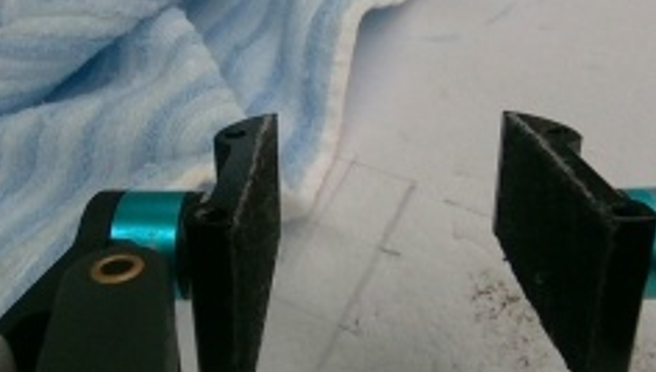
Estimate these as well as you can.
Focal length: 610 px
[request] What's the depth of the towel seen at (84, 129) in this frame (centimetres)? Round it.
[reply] 18
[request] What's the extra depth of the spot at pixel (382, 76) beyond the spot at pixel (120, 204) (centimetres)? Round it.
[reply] 12
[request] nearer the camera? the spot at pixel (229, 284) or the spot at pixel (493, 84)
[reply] spot at pixel (229, 284)
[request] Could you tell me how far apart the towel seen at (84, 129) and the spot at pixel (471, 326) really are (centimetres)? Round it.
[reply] 12
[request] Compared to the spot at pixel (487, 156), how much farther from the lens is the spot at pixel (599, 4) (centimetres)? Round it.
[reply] 4
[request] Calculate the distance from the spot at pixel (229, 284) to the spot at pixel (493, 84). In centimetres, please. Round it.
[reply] 14
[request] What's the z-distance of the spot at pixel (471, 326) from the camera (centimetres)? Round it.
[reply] 15
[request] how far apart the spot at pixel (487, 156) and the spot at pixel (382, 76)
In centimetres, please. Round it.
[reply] 5
